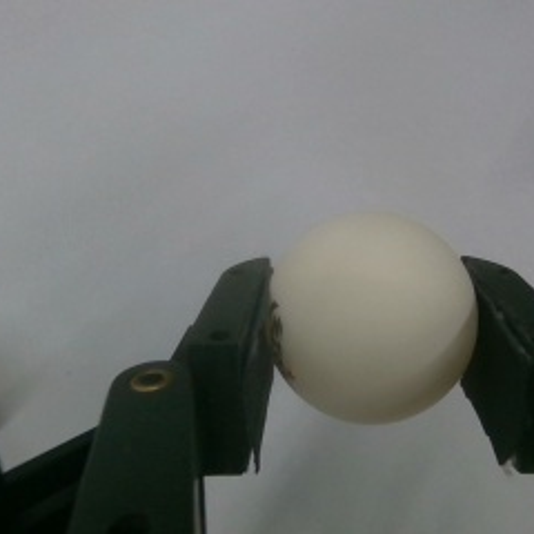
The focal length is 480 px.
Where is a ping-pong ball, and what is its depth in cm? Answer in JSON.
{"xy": [372, 290], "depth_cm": 7.0}
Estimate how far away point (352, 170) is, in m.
0.228
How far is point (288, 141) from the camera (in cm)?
23.2
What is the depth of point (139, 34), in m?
0.259
